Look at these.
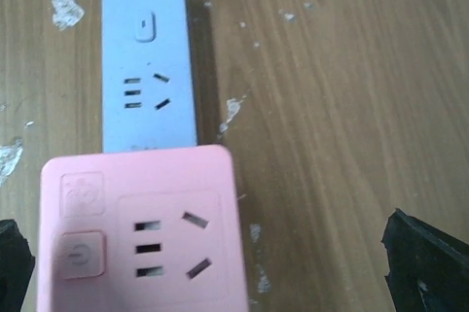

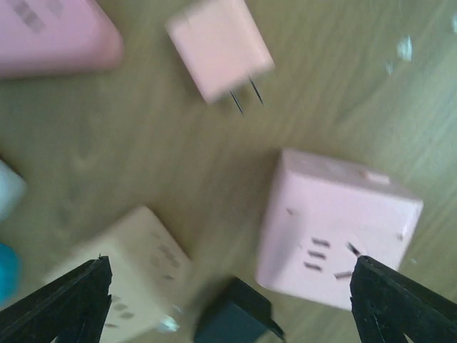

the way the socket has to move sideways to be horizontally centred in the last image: left.
